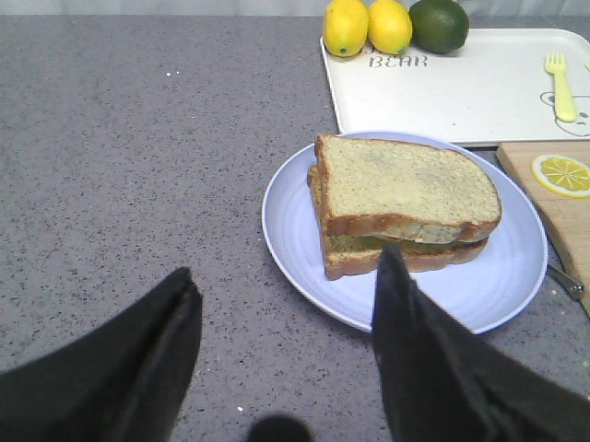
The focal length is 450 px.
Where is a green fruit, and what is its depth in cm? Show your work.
Pixel: (439, 20)
Endpoints: (413, 27), (468, 27)
Span in the image = 468 − 413 = 55 px
True span ≈ 7.0 cm
Depth = focal length × true span / span in the image = 450 × 7.0 / 55 = 57.3 cm
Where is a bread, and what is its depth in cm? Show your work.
Pixel: (398, 189)
Endpoints: (321, 184), (498, 199)
Span in the image = √((498 − 321)² + (199 − 184)²) = 178 px
True span ≈ 14.0 cm
Depth = focal length × true span / span in the image = 450 × 14.0 / 178 = 35.4 cm
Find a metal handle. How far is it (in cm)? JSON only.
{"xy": [574, 287], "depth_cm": 34.7}
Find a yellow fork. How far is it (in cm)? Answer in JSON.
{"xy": [566, 110], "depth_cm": 51.9}
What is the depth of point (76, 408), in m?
0.06
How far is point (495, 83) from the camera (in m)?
0.58
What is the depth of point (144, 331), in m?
0.08
